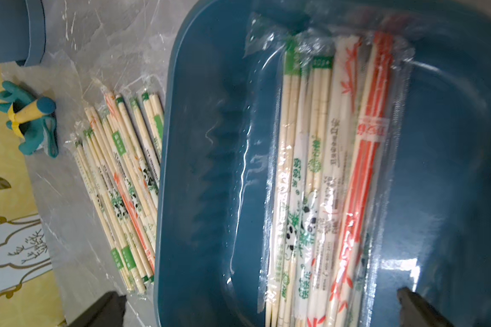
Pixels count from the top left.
| the dark teal plastic tray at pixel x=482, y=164 gripper-relative location | Right 11 centimetres, then up 2 centimetres, then forward 5 centimetres |
